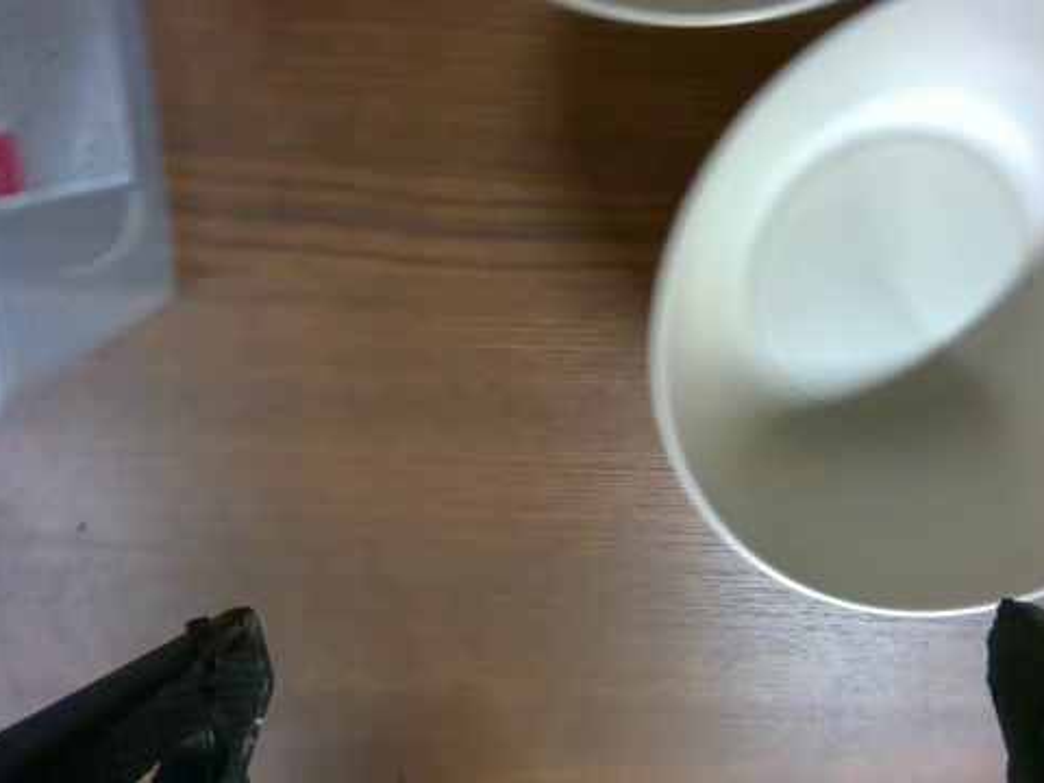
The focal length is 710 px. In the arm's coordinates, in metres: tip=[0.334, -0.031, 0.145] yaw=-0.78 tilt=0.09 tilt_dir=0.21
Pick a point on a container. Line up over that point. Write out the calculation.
Container: at (42, 188)
Spot straight below the gripper: (589, 333)
Gap right in the image: about -0.119 m
Gap up in the image: about 0.054 m
Image right, in the arm's axes = (cos(yaw), sin(yaw)) = (cos(-0.78), sin(-0.78)) = (0.711, -0.703)
Image up, in the arm's axes = (-sin(yaw), cos(yaw)) = (0.703, 0.711)
Move = gap right * image right + gap up * image up = -0.119 * (0.711, -0.703) + 0.054 * (0.703, 0.711) = (-0.047, 0.122) m
Target = tip + move = (0.334, -0.031) + (-0.047, 0.122) = (0.287, 0.091) m
Length of the move = sqrt((-0.047)^2 + 0.122^2) = 0.131 m
Lined up before moving (within 0.02 m)? 0.131 >= 0.02, so no
